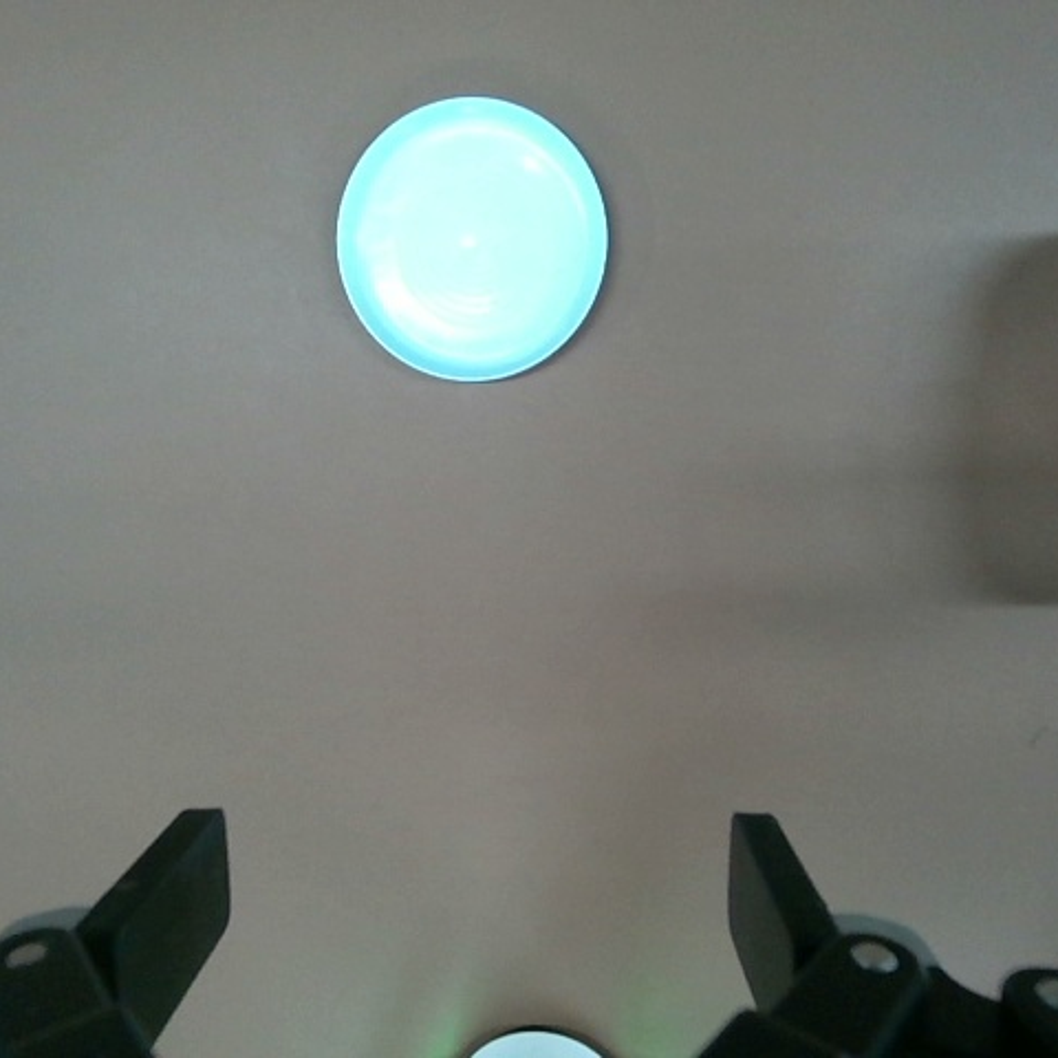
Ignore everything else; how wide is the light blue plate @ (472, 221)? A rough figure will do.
My estimate is 19 cm.
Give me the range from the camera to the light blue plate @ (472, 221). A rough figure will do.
About 59 cm from the camera.
